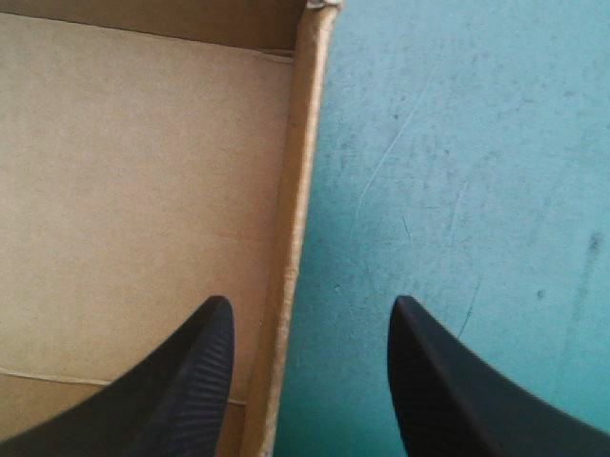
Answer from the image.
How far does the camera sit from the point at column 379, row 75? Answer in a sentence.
From the viewpoint of this photo, the point at column 379, row 75 is 23.3 cm away.
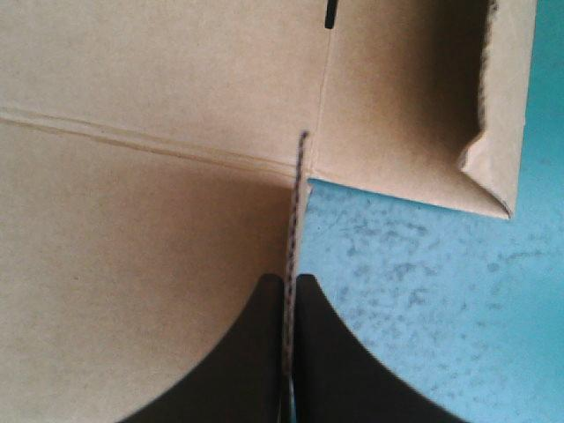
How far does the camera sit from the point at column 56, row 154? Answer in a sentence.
From the viewpoint of this photo, the point at column 56, row 154 is 15.7 cm away.
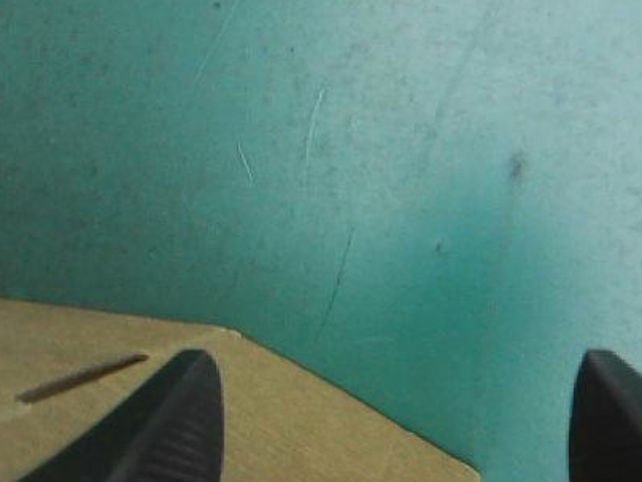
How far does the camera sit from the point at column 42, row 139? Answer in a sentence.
From the viewpoint of this photo, the point at column 42, row 139 is 29.0 cm away.
